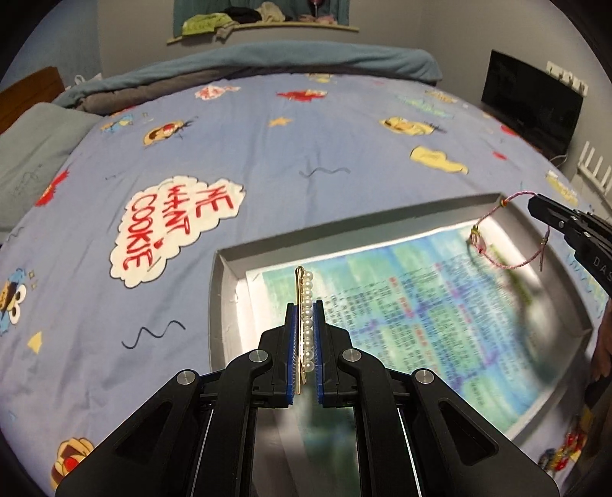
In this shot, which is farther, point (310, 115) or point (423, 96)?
point (423, 96)

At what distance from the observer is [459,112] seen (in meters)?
0.52

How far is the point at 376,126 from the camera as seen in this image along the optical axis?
36.5 centimetres

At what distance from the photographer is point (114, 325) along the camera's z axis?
5.44 inches

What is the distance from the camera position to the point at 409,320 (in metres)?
0.15

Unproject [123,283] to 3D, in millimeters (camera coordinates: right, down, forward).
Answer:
(-163, 28, 163)

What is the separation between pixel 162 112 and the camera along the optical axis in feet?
1.54

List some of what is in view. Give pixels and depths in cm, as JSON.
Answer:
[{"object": "blue cartoon-print bedsheet", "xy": [267, 153], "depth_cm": 29.6}, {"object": "printed sheet", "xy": [420, 313], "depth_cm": 15.2}]

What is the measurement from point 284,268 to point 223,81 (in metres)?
0.86

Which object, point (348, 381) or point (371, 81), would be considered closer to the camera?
point (348, 381)

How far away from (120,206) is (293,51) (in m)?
0.92

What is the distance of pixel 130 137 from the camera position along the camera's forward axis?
0.38 metres

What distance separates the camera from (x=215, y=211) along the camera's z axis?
219mm

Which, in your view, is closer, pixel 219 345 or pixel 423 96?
pixel 219 345

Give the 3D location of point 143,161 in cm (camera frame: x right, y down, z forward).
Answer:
(-27.1, -15.3, 30.3)

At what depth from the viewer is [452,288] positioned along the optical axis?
0.532ft

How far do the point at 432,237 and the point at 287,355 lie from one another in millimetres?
175

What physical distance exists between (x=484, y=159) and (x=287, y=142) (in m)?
0.36
